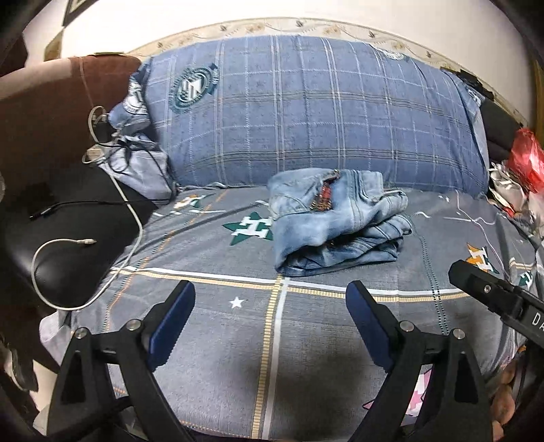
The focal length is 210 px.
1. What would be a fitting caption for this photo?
Black grippers reach toward a bundle of blue denim on a star-patterned bed.
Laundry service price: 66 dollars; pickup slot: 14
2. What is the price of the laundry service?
The laundry service costs 66 dollars.
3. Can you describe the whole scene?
A bundle of blue denim lies on a grey bedsheet decorated with stars and stripes, in front of a large blue plaid cushion. Black gripper parts come in from the bottom and right edges, and part of a hand shows at the lower right. A white cable loops over a dark object on the left, and something shiny and red is at the right edge.
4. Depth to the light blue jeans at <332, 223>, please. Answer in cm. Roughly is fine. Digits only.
24
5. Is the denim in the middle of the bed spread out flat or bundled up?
The denim is bundled up in a loosely folded heap.
